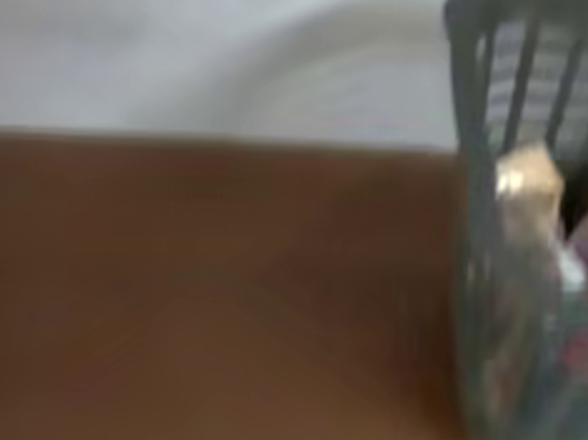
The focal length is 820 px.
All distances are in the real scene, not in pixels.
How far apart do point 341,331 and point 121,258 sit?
20.5 cm

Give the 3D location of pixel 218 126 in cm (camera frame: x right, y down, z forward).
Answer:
(-7.1, -9.2, 81.9)

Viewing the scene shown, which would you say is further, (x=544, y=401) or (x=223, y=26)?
(x=223, y=26)

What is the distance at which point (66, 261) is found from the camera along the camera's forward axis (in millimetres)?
732

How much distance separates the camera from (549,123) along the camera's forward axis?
629 mm

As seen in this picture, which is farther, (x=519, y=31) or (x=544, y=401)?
(x=519, y=31)

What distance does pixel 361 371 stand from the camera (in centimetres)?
65.8

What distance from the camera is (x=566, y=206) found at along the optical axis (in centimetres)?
69.0

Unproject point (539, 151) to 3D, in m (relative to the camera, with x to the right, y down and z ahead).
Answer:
(0.201, -0.056, 0.649)

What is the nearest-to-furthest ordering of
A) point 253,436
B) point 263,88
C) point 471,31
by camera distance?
1. point 471,31
2. point 253,436
3. point 263,88

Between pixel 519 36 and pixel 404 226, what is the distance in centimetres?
24.0

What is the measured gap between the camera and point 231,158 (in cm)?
81.9

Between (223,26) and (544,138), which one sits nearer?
(544,138)

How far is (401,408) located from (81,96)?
42.4 cm

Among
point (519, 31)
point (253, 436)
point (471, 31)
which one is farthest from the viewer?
point (253, 436)

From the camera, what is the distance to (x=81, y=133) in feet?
2.75

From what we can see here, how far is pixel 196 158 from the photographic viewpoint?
0.82m

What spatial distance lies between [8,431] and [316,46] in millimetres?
408

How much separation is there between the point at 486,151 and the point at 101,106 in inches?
19.01

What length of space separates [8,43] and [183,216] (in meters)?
0.22

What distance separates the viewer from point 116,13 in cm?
73.1

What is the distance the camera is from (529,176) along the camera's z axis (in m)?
0.65

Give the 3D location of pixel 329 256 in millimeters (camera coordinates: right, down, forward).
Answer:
(33, 33, 737)
